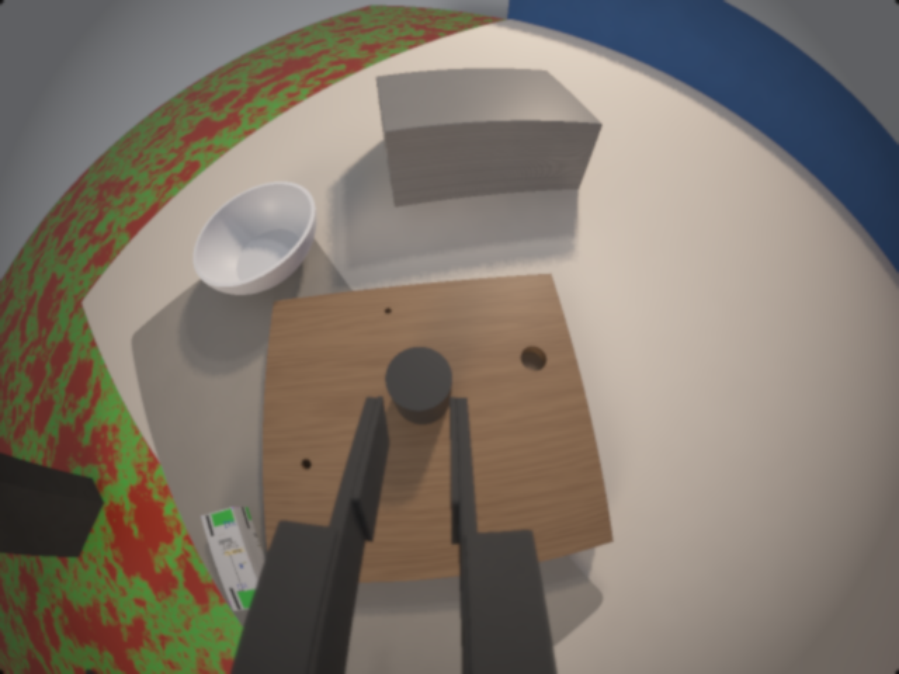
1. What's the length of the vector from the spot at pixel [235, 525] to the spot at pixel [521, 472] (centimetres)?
18.6
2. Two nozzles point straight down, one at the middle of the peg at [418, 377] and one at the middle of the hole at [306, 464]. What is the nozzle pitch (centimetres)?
8.5
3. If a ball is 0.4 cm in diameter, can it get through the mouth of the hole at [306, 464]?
yes
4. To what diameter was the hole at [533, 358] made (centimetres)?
1.8
